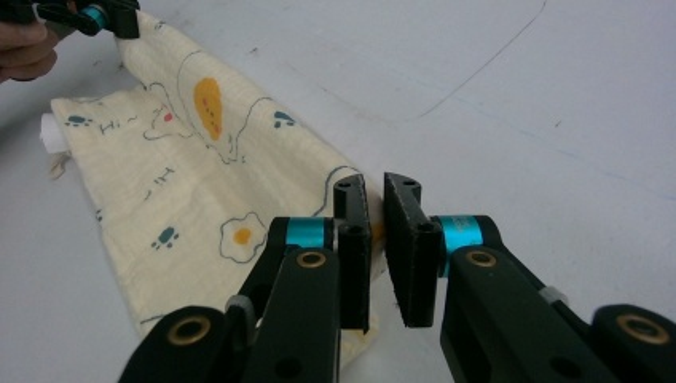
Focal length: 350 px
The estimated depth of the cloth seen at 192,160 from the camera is 228 millimetres.
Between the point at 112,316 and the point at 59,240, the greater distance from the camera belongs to the point at 59,240.
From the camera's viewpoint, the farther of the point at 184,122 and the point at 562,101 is the point at 184,122.
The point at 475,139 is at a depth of 173 millimetres.
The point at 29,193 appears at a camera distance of 268 millimetres.
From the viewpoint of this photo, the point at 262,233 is 178 millimetres away.
